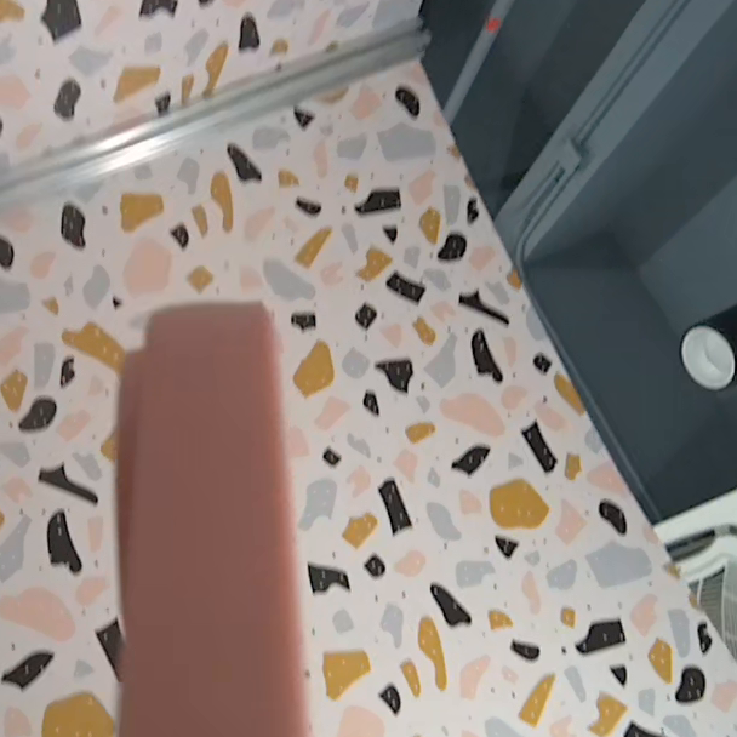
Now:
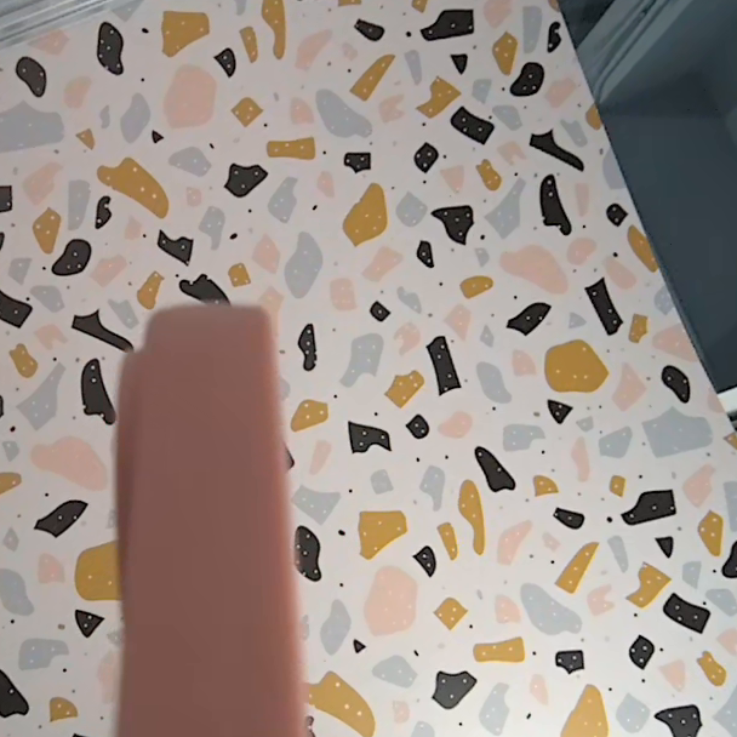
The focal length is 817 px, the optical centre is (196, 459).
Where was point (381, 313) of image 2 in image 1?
[333, 459]
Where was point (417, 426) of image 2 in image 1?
[374, 565]
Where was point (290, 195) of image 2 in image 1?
hidden
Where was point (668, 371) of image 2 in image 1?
[604, 505]
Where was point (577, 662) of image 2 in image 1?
out of view
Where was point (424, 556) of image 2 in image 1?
[389, 695]
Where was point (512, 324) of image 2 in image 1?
[456, 465]
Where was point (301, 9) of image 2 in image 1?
[246, 190]
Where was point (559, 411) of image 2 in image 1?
[506, 547]
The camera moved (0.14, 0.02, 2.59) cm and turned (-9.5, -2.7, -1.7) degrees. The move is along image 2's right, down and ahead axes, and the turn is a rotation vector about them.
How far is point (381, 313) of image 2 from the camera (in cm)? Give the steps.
Same point in image 1: (333, 459)
Lens distortion: small, but non-square pixels can throw off triangulation
Estimated depth: about 80.8 cm
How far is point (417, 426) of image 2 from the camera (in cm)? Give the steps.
Same point in image 1: (374, 565)
Lens distortion: small
Corrected for the turn = (374, 565) rotated by (9.5, 2.7, 1.7) degrees = (412, 435)
Disparity in y = 435 - 426 = 9 px, too small to triangulate
Estimated depth: about 79.7 cm
